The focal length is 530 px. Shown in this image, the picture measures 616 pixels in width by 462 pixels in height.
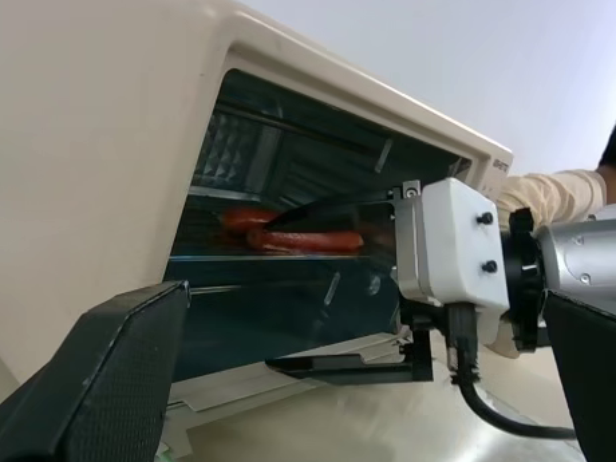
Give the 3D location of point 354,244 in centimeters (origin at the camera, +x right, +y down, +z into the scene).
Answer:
(3.1, 0.9, 35.2)

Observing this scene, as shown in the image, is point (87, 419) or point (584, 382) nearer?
point (87, 419)

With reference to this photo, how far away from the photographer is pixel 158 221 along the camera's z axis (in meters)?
0.188

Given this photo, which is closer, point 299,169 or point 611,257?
point 611,257

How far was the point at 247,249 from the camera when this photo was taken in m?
0.366

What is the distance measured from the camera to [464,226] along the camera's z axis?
0.201 metres

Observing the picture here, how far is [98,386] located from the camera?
64 mm

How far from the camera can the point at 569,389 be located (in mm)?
88

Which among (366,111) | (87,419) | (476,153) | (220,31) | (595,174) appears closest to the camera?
(87,419)

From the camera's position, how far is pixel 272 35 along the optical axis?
0.594 feet

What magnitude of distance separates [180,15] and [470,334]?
151 millimetres

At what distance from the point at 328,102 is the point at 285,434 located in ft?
0.599

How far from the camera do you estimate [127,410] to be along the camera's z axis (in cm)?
7.2

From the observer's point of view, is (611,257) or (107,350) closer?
(107,350)

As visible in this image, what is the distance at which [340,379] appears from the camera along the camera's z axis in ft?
0.871

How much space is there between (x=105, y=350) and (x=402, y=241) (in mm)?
157

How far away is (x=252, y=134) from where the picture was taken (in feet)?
1.541

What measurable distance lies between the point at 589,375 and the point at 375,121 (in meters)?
0.187

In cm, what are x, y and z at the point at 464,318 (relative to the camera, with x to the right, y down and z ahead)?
(5.9, 3.3, 19.7)

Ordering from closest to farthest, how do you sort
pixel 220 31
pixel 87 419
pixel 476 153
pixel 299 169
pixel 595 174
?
1. pixel 87 419
2. pixel 220 31
3. pixel 476 153
4. pixel 299 169
5. pixel 595 174

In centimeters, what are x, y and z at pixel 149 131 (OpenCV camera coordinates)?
(-5.6, -3.5, 19.1)
